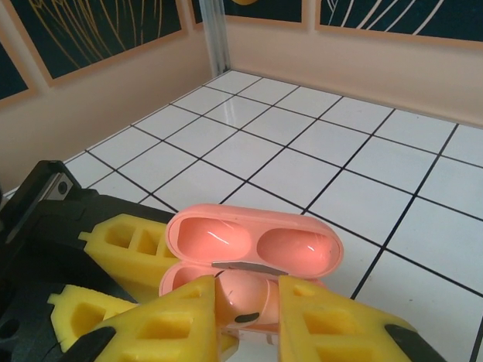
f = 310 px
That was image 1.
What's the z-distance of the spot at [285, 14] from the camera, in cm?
Roughly 64 centimeters

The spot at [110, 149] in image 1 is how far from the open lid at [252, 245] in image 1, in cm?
Roughly 52 centimeters

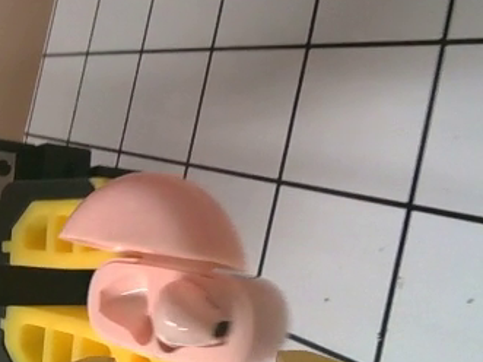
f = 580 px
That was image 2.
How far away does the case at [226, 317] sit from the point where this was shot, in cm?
Roughly 12 centimeters

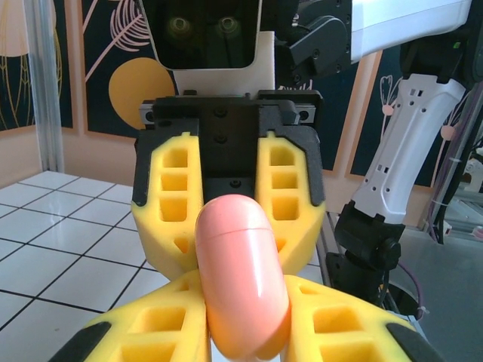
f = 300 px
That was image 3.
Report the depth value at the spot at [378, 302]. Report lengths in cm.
Roughly 46 centimeters

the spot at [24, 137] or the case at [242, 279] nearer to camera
The case at [242, 279]

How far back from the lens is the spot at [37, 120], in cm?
Roughly 77 centimeters

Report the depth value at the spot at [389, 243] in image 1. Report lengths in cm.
Roughly 34 centimeters

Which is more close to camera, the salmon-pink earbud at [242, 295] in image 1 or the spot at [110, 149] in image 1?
The salmon-pink earbud at [242, 295] in image 1

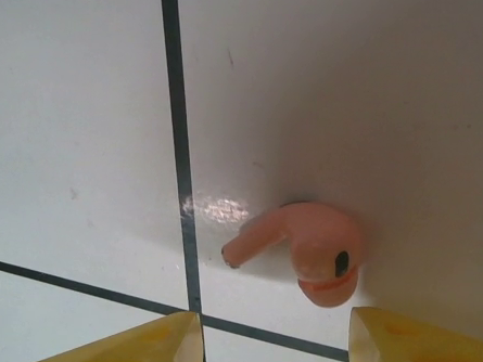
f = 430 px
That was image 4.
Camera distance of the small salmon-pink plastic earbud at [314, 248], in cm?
Roughly 8 centimeters

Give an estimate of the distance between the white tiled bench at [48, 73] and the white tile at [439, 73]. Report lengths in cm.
Roughly 9 centimeters

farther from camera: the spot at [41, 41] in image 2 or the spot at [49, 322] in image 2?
The spot at [41, 41] in image 2

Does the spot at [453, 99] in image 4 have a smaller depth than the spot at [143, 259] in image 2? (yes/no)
Yes

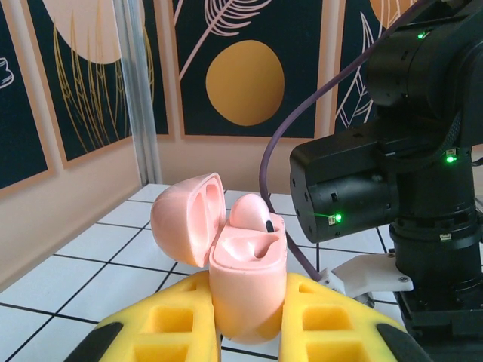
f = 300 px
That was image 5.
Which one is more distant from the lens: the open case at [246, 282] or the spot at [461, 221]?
The spot at [461, 221]

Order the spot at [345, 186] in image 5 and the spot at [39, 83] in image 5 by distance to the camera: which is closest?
The spot at [345, 186] in image 5

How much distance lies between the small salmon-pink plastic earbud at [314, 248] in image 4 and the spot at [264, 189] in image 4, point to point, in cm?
Roughly 2 centimeters

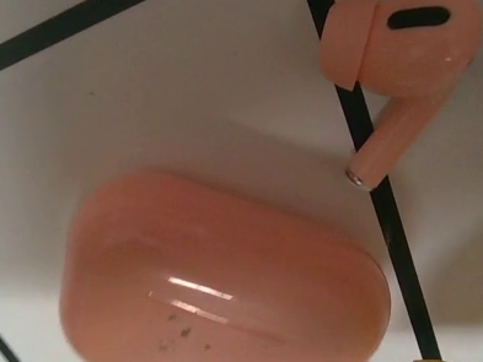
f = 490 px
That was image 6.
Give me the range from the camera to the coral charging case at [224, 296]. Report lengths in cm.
Roughly 9 centimeters

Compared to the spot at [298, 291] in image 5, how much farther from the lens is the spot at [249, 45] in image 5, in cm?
Roughly 55 centimeters

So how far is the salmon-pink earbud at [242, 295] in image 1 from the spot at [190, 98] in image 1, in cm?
Roughly 64 centimeters

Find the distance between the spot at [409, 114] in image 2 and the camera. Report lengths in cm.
Roughly 36 centimeters

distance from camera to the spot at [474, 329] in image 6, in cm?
Roughly 10 centimeters

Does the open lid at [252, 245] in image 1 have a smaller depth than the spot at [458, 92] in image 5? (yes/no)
Yes

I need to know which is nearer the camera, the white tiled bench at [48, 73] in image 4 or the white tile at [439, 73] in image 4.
The white tile

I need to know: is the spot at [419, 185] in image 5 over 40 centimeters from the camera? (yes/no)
No

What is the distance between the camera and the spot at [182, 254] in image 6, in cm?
Roughly 9 centimeters

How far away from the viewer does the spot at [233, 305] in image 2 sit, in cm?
Roughly 12 centimeters

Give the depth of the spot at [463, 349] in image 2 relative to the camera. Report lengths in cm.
Roughly 32 centimeters

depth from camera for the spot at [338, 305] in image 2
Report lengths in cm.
Roughly 37 centimeters

